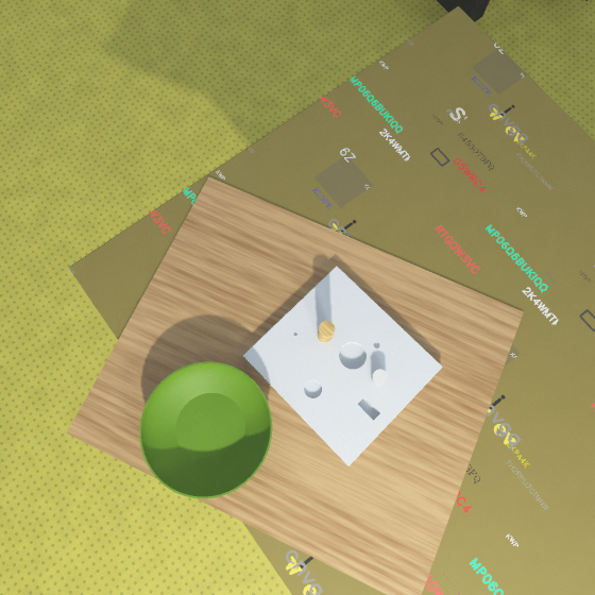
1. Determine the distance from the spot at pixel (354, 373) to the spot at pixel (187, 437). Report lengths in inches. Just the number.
9.0
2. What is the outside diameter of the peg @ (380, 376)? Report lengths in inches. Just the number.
0.8
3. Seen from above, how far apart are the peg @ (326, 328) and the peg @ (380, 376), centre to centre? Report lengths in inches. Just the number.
3.5
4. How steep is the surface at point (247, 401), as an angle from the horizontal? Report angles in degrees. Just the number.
32
